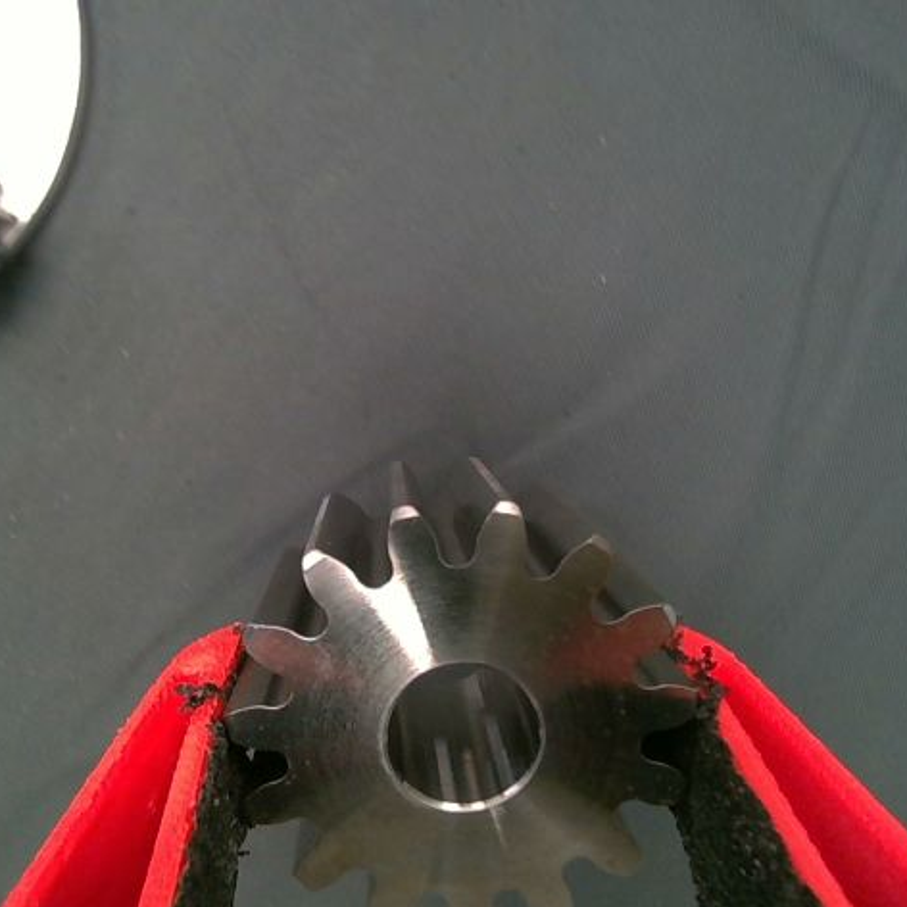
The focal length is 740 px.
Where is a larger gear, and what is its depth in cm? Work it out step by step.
Location: (429, 663)
Opposite edges: (268, 596), (619, 814)
Size in the image = sqrt((619 - 268)**2 + (814 - 596)**2) = 413 px
Real size ~ 4.4 cm
Depth = focal length * real size / size in the image = 740 * 4.4 / 413 = 7.9 cm
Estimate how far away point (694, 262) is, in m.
0.20
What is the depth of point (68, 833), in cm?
6.2
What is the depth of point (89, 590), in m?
0.19
